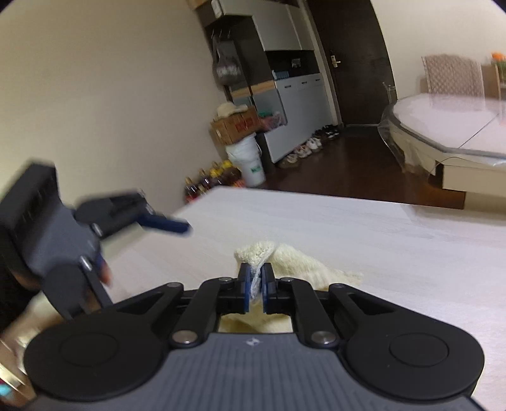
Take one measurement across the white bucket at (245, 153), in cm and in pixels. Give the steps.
True span ≈ 44.4 cm
Edge pixels: (239, 141), (258, 185)
Apparent span = √((258 - 239)² + (185 - 141)²) = 48 px
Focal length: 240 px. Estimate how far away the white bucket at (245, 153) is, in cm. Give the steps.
Distance = focal length × true span / apparent span = 240 × 44.4 / 48 = 222.0 cm
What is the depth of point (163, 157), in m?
1.810
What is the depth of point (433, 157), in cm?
26.8
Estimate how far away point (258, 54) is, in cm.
204.1
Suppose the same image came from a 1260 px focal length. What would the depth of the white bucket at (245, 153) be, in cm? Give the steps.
Distance = focal length × true span / apparent span = 1260 × 44.4 / 48 = 1165.5 cm
